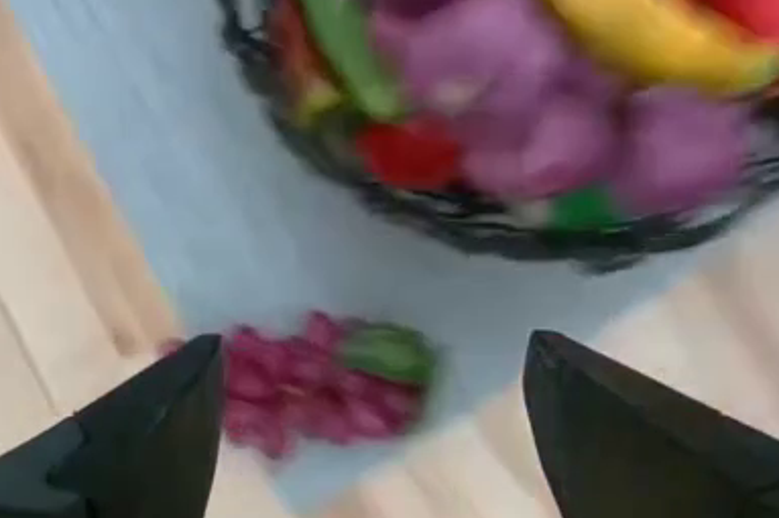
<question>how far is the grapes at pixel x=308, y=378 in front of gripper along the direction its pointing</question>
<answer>19.6 cm</answer>
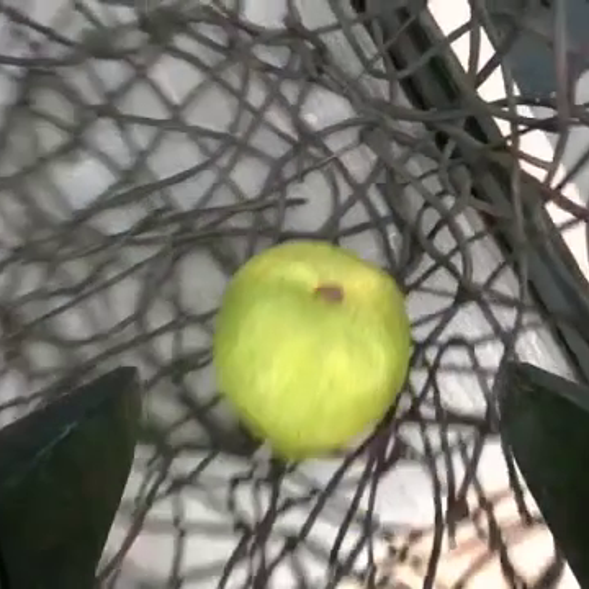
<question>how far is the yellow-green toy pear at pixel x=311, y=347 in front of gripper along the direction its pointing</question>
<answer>7.0 cm</answer>
